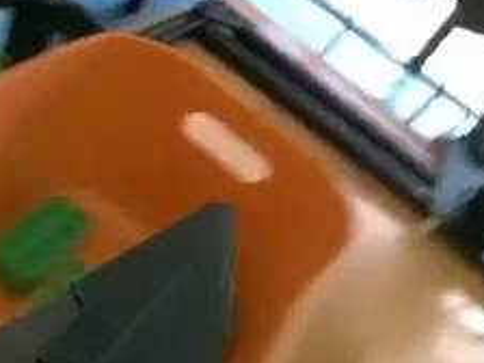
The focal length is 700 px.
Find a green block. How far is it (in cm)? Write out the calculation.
Location: (35, 247)
Edges: (18, 220), (57, 269)
Size in the image = sqrt((57 - 18)**2 + (269 - 220)**2) = 63 px
Actual size ~ 3.5 cm
Distance from the camera = focal length * actual size / size in the image = 700 * 3.5 / 63 = 38.9 cm
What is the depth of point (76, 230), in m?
0.39
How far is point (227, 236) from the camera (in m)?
0.10
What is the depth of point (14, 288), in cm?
35.1
